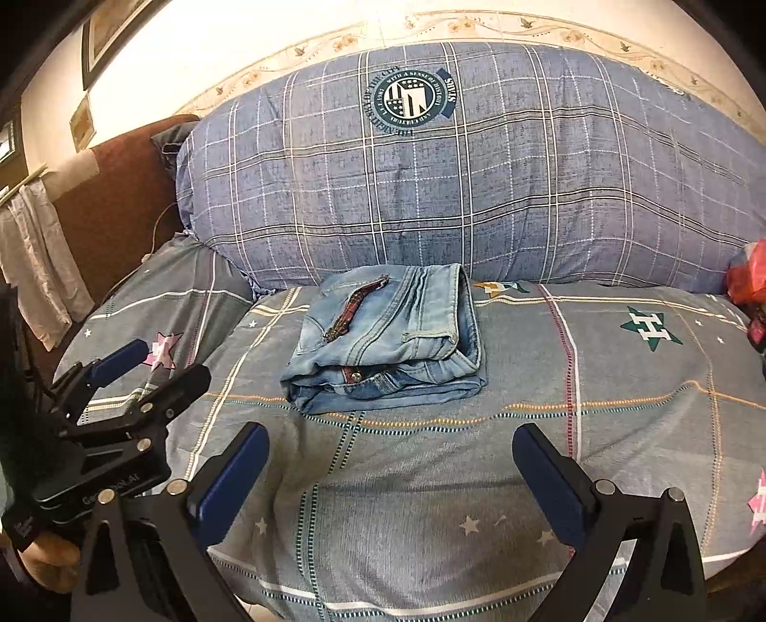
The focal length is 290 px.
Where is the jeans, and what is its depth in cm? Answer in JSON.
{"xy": [387, 335], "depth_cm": 29.5}
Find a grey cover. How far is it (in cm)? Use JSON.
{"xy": [565, 165], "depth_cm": 35.8}
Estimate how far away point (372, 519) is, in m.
0.216
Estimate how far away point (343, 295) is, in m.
0.371
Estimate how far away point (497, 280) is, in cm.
49.6
